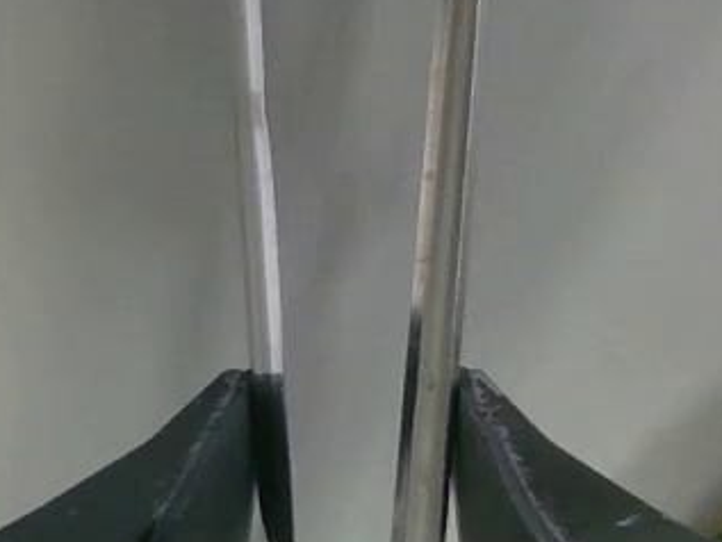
<question>For this image, determine the depth of pixel (509, 169). Report lengths in millimetres. No need to be exact.</question>
<answer>174</answer>
<question>what is distance of pixel (506, 267) to the camera
Report lengths in millimetres. No need to be exact.</question>
<answer>181</answer>
<question>Can you estimate how far pixel (5, 117) is from pixel (404, 329), in millimetres? No need to be exact.</question>
<answer>86</answer>
<question>Less than 400 millimetres from the camera: is that where pixel (5, 117) is? Yes or no?</question>
<answer>yes</answer>
<question>dist pixel (509, 169) to pixel (506, 267), in millimetres? No need to be exact.</question>
<answer>20</answer>
